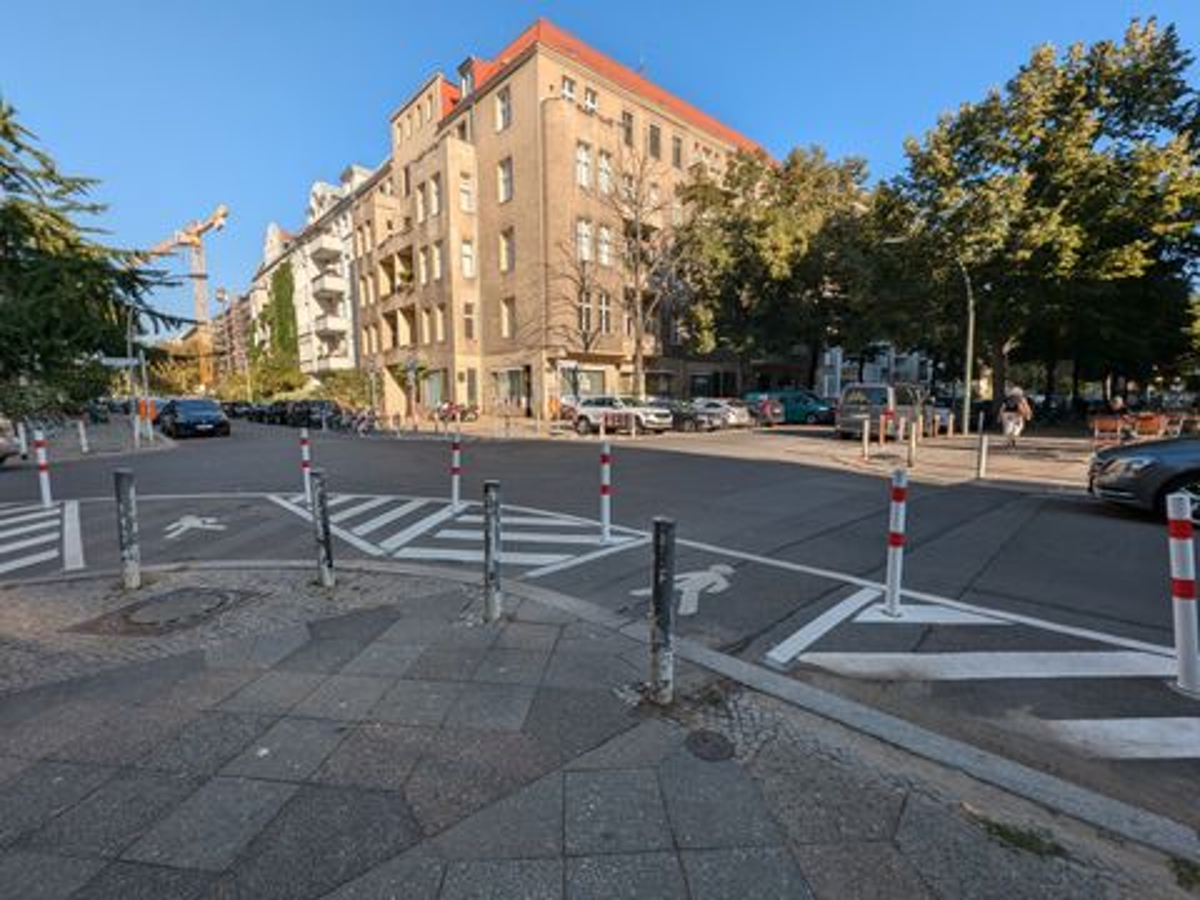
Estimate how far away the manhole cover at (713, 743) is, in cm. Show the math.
Opposite edges: (685, 741), (734, 750)
Actual size ≈ 25.0 cm
Size in the image = √((734 − 685)² + (750 − 741)²) = 50 px
Focal length ≈ 580 px
Depth = focal length × actual size / size in the image = 580 × 25.0 / 50 = 290.0 cm
